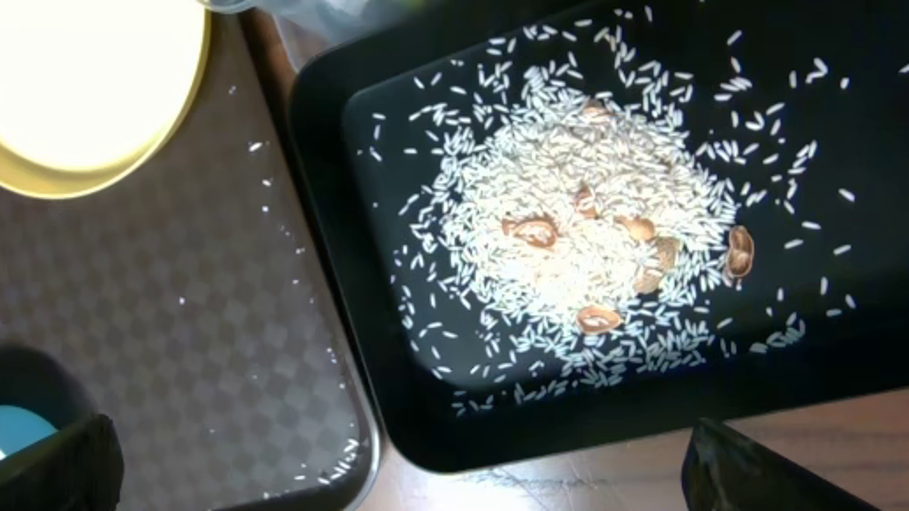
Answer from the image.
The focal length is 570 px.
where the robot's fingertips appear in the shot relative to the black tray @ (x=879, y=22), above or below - below
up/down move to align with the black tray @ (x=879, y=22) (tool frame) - 0.063 metres up
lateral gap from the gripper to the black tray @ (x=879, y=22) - 0.186 metres to the right
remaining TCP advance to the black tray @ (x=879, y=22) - 0.166 metres
